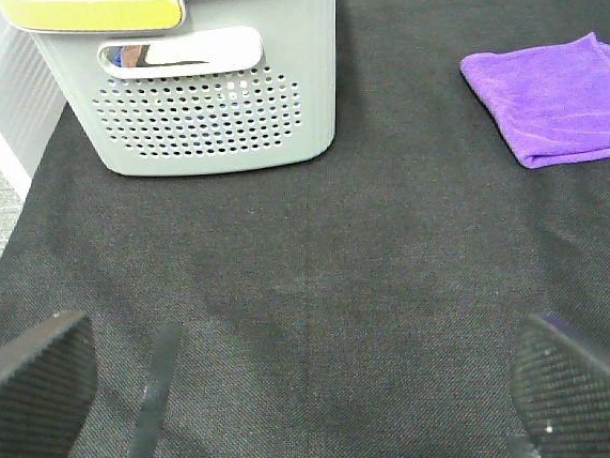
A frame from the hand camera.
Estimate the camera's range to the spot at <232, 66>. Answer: ~15.7 inches
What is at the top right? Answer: It is a folded purple cloth.
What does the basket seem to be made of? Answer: Light grey plastic
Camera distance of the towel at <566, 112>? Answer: ~19.8 inches
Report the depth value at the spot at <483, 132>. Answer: ~20.1 inches
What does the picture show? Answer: A light grey perforated basket with something yellow and white at its top and a folded purple cloth sit on a black fabric surface, with gripper fingers at the lower edges.
